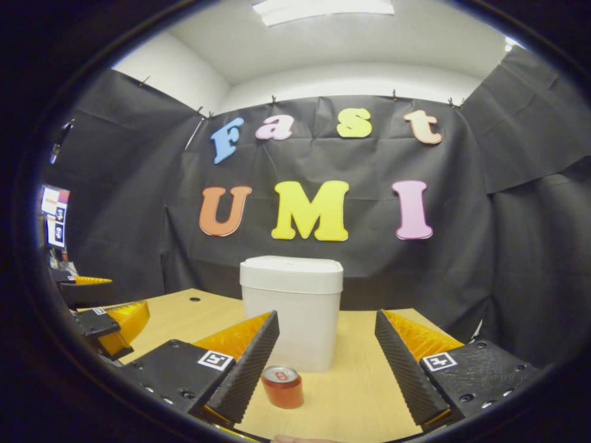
> What distance is point (306, 328) from the camera at?
0.318 m
> Relative to point (335, 207), how far back does point (264, 113) sit?
0.240 m
> is the camera less than 1.4 m away from point (300, 116)
yes
> Along the viewing direction, how far away is point (279, 108)?
1.083 m
> Distance of point (208, 245) from the lens?
0.967 m
